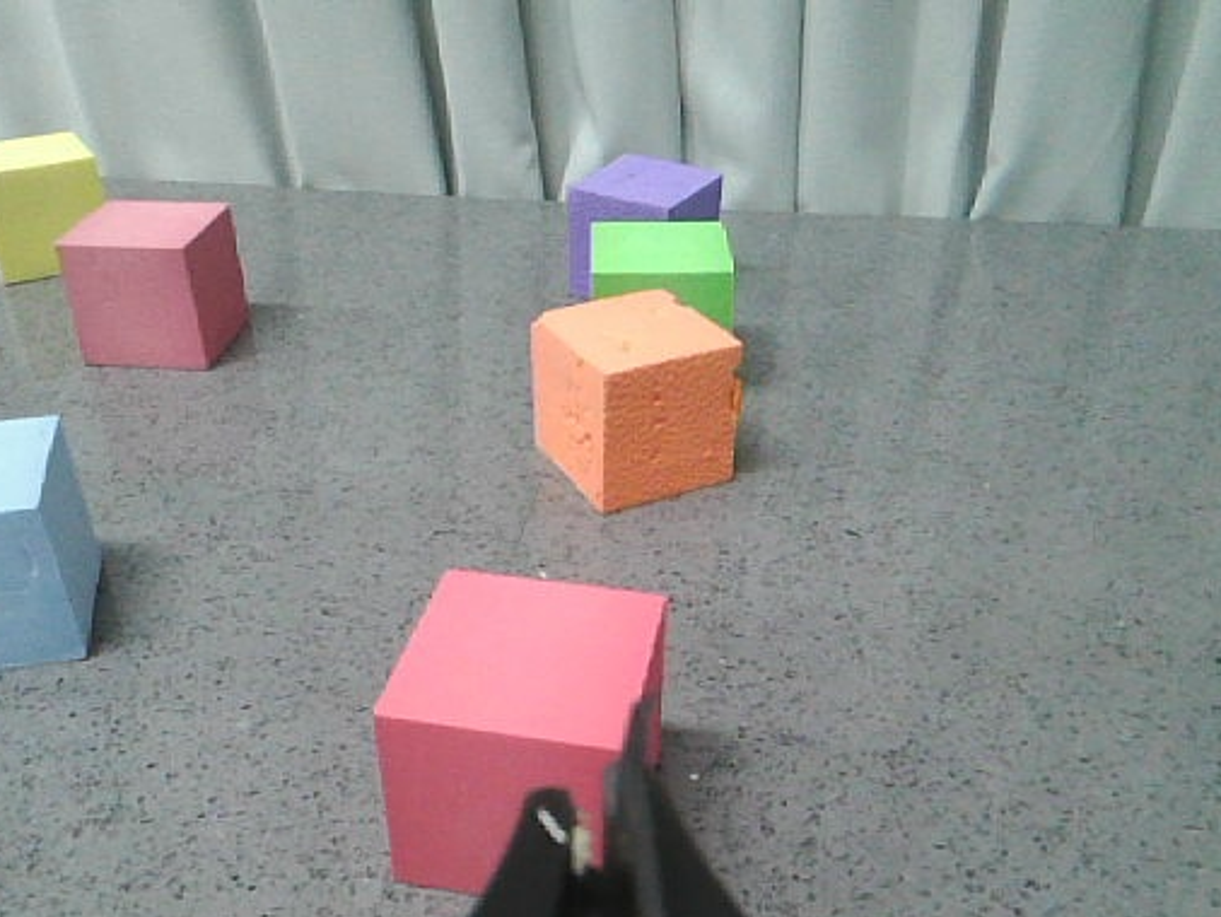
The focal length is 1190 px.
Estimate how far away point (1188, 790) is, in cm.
34.0
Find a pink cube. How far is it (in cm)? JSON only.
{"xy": [153, 266], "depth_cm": 53.8}
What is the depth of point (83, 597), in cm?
39.9
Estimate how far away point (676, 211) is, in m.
0.58
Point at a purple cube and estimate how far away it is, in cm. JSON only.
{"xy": [635, 187], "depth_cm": 60.0}
